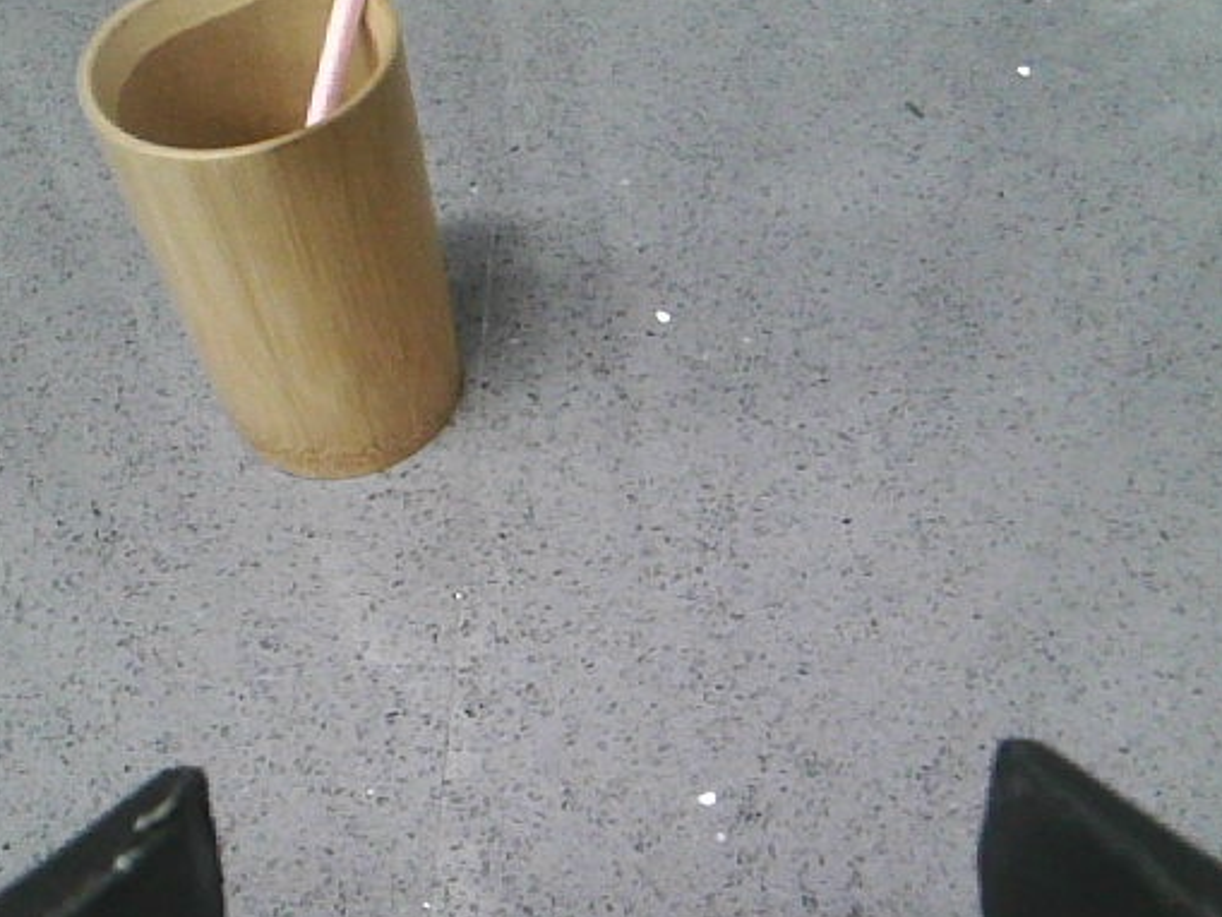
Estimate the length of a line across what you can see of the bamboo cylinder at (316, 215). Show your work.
Physical span ≈ 7.5 cm
Edges: (149, 247), (430, 194)
Span in the image = √((430 − 149)² + (247 − 194)²) = 286 px
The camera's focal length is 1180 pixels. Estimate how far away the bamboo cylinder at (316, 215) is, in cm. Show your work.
Distance = focal length × physical span / span in the image = 1180 × 7.5 / 286 = 30.9 cm
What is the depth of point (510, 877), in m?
0.308
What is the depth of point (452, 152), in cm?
47.8
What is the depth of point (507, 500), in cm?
37.7
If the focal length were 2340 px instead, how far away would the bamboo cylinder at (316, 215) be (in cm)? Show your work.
Distance = focal length × physical span / span in the image = 2340 × 7.5 / 286 = 61.4 cm
